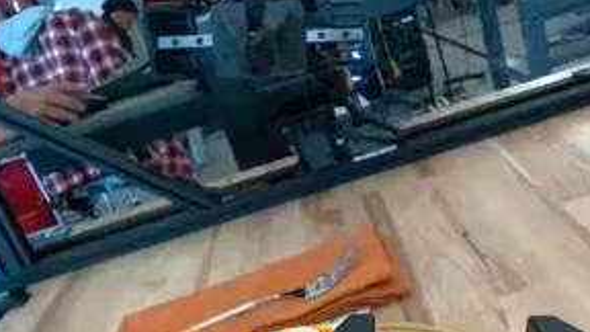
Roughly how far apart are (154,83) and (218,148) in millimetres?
145

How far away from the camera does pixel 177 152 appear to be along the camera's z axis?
45.30 inches

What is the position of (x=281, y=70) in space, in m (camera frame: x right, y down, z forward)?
(-0.008, -0.075, 0.552)

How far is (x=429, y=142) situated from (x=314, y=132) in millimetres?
129

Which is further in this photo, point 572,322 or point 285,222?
point 285,222

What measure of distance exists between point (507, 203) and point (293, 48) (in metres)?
0.220

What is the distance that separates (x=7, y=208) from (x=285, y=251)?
1.097 ft

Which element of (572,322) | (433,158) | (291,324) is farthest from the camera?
(433,158)

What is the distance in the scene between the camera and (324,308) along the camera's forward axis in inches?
18.86

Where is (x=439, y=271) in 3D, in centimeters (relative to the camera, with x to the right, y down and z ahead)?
(10.8, 7.9, 48.8)

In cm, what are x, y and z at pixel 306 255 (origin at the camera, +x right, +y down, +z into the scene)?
(1.1, 7.7, 57.7)

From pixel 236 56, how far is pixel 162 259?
10.47 inches

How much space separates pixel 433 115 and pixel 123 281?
40.8cm

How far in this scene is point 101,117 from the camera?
1111 mm

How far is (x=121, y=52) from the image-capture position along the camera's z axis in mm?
2641

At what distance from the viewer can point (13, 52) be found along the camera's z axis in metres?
2.709

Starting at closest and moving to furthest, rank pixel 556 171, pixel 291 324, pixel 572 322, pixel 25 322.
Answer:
pixel 572 322, pixel 291 324, pixel 556 171, pixel 25 322

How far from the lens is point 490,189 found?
599mm

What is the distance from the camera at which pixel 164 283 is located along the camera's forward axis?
65.1cm

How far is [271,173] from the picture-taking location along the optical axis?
0.810 m

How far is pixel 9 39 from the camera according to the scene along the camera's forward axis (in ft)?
8.928

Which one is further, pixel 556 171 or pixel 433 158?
pixel 433 158

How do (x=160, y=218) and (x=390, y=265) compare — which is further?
(x=160, y=218)
